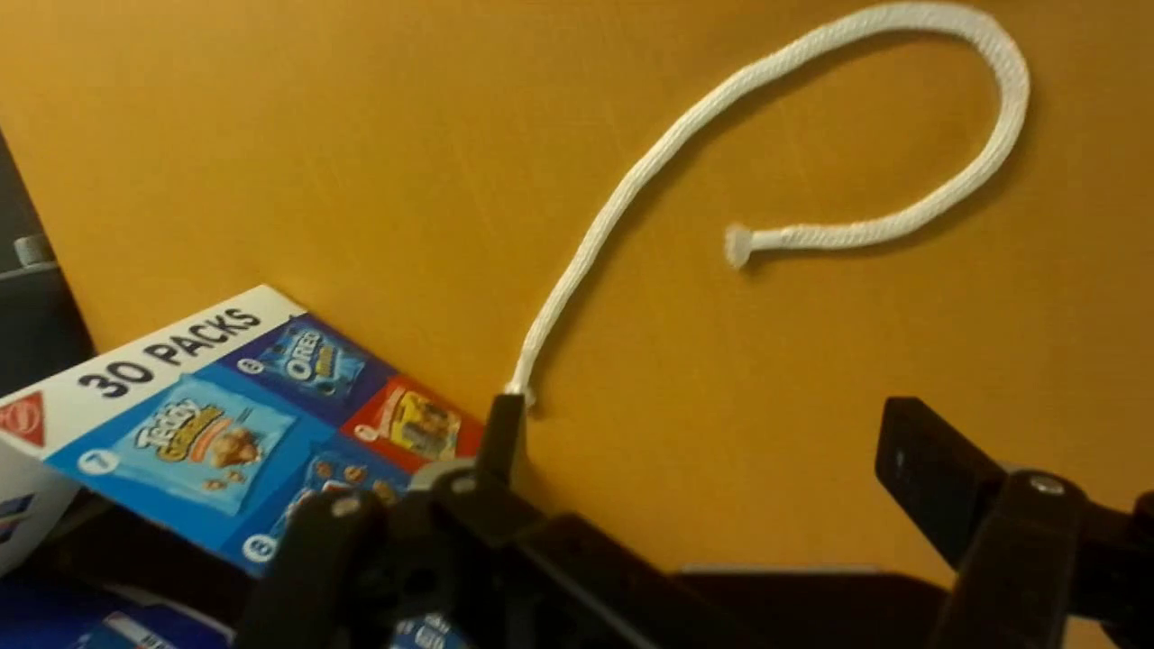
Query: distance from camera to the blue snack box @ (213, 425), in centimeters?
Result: Roughly 34.1 cm
